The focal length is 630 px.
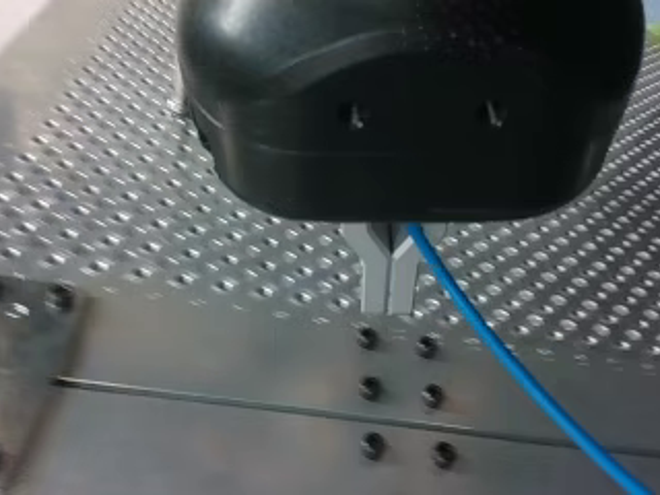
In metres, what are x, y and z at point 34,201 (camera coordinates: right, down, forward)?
(-0.155, -0.024, 0.333)

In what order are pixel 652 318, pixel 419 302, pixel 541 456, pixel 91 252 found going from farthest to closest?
pixel 652 318 > pixel 419 302 > pixel 91 252 > pixel 541 456

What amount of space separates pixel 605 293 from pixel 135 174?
290 mm

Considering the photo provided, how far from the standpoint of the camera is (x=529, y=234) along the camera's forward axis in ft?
1.348

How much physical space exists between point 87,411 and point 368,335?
0.426ft

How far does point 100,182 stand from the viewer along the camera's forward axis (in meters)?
0.357

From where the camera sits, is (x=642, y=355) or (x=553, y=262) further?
(x=553, y=262)

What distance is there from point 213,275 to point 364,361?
8.8 centimetres

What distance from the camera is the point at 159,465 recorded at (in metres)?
0.232

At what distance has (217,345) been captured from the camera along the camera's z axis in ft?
0.927

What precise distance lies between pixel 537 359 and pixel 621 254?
0.460ft

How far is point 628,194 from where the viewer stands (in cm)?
48.5

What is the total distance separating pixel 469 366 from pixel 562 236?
15.6 cm

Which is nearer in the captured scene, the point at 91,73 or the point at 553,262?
the point at 553,262

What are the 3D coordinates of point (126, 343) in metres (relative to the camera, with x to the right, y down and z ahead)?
(-0.088, 0.042, 0.273)

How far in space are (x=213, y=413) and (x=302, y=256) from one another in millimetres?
114

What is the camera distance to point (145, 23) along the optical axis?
0.538 m

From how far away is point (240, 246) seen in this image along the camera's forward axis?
1.116ft

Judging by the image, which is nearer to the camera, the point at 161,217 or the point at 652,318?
the point at 161,217

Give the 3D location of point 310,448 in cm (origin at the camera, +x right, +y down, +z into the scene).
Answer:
(-0.8, 8.1, 25.1)

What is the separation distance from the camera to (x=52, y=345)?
0.855ft

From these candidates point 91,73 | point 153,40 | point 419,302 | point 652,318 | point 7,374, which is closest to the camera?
point 7,374

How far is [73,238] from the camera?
1.054 feet
